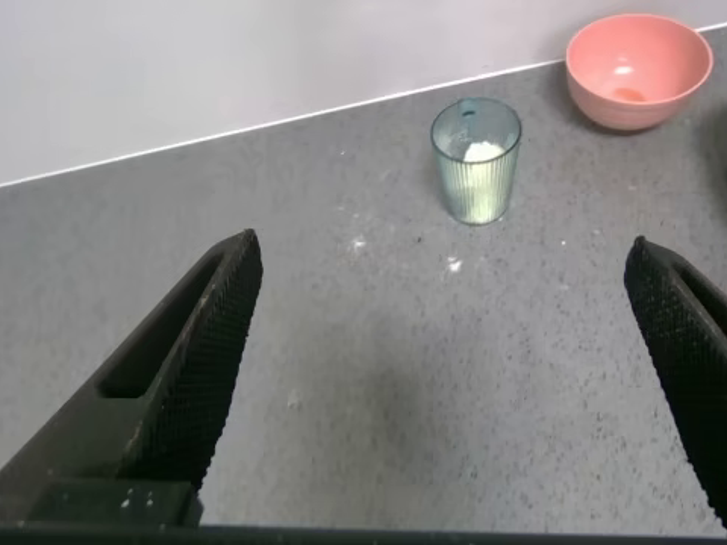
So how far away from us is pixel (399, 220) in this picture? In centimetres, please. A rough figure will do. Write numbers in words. Fifty-five centimetres
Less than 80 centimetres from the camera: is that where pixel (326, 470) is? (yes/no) Yes
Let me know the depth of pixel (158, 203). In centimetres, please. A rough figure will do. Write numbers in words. Sixty-four centimetres
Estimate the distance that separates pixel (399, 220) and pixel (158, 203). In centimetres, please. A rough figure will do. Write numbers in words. Thirty-two centimetres
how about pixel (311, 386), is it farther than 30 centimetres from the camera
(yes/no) Yes
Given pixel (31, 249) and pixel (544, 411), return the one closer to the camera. Pixel (544, 411)
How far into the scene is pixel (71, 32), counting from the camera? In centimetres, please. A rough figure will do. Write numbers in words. Fifty-six centimetres
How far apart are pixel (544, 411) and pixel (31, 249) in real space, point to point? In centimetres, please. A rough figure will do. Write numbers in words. Sixty-four centimetres
